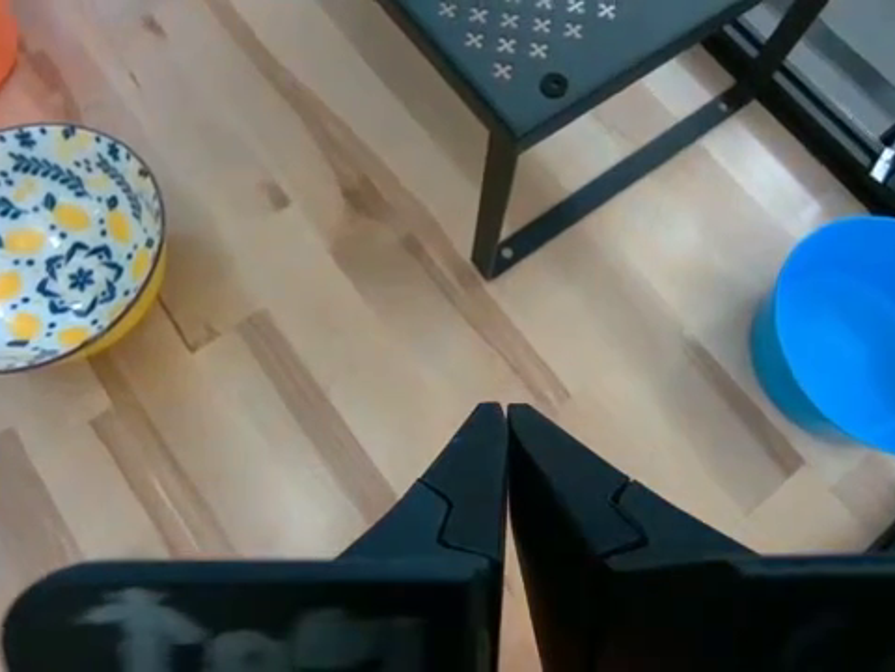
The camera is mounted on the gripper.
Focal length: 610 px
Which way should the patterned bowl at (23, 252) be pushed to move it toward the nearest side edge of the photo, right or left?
Left
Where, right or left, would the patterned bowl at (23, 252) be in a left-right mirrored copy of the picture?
Right
